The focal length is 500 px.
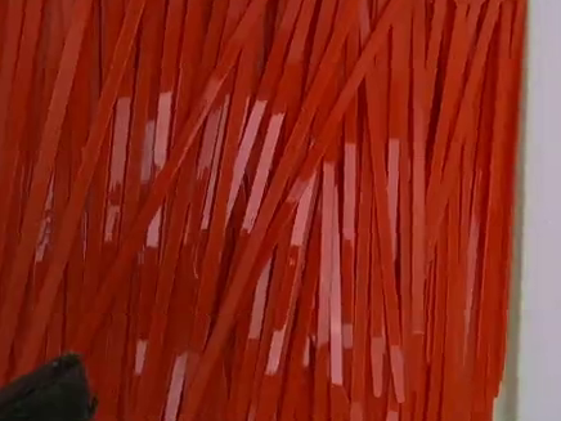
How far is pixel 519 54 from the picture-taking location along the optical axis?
0.838 feet

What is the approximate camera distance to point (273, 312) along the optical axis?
228mm

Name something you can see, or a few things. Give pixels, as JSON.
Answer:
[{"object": "cable ties", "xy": [268, 178]}]

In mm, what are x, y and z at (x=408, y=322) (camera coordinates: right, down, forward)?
(62, 54, 238)

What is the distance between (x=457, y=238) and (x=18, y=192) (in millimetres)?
200

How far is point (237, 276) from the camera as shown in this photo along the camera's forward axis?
0.733ft

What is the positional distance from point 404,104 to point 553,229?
11.7 cm

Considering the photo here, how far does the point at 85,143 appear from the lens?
0.218 meters

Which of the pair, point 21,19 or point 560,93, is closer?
point 21,19

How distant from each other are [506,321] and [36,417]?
9.21 inches

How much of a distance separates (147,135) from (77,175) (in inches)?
1.28

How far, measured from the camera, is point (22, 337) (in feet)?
0.712

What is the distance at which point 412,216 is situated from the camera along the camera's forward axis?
239 mm

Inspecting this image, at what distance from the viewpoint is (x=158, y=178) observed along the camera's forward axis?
21.9 centimetres

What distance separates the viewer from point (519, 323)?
0.263 m

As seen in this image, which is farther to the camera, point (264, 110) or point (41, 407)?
point (264, 110)

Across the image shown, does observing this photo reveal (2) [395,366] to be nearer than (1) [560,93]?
Yes

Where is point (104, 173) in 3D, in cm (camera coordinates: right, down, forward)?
(-7.3, -1.6, 21.9)
